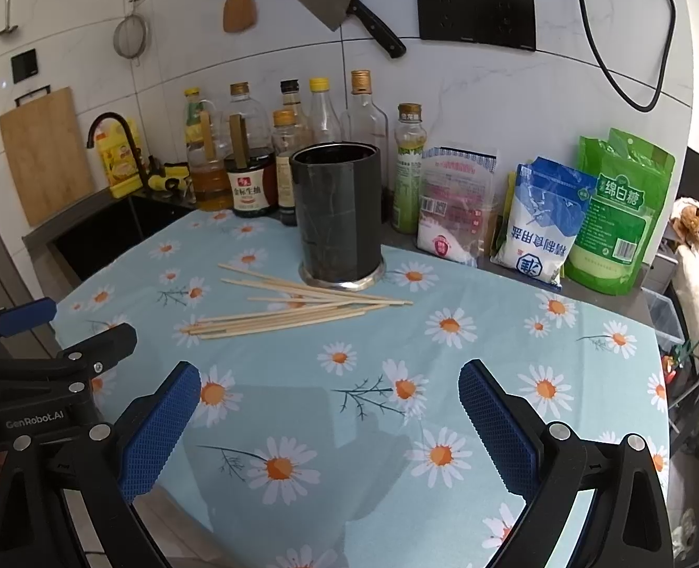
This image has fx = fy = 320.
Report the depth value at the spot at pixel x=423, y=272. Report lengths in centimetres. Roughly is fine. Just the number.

43

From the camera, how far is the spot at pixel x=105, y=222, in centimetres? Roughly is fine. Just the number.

76

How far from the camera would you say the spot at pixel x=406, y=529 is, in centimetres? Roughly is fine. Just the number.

19

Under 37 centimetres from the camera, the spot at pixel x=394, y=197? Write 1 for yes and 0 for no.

0

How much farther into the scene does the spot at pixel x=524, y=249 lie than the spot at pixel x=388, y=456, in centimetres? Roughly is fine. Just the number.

16

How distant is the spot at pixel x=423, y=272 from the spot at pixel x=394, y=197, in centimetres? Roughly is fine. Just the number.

14

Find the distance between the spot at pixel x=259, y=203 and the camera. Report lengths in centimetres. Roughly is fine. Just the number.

57

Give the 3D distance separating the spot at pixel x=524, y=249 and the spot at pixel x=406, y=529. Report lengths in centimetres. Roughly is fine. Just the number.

37

